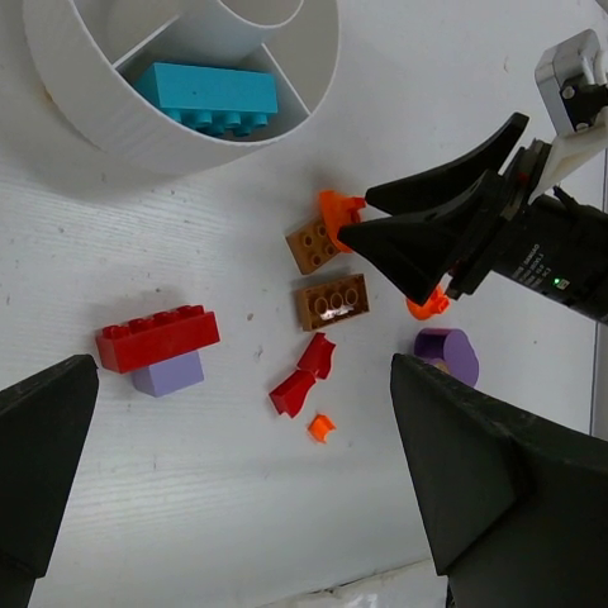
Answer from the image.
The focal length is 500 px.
Reading the photo as a north-up map, which of the teal lego brick at [214, 100] or the red lego at [142, 342] would you reach first when walking in from its southern edge?
Answer:
the red lego
Say the round white divided dish at [88, 66] is blown leftward. Does it drift toward the edge or the middle of the image?
Answer:
the edge
